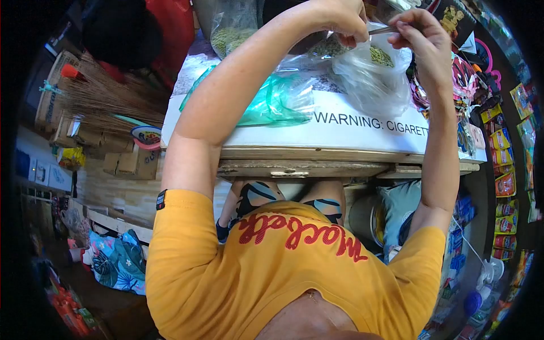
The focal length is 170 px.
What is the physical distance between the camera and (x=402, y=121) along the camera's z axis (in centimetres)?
29.2

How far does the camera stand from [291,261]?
0.695 ft

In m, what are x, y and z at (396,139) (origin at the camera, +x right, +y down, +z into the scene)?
(0.223, -0.056, 0.282)

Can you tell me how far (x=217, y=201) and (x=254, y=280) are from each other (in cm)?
89.9

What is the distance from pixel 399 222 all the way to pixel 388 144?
16.58 inches

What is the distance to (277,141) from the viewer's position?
0.272 metres

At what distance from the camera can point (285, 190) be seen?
3.375 feet

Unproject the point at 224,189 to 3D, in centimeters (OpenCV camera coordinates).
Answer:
(-34.4, 12.2, 101.1)

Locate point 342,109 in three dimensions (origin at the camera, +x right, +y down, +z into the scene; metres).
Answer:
(0.109, -0.107, 0.287)

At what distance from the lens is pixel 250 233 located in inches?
9.83

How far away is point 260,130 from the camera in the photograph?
271 mm

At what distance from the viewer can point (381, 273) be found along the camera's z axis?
188 millimetres

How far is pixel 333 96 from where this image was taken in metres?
0.290

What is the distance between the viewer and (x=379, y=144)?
279 millimetres
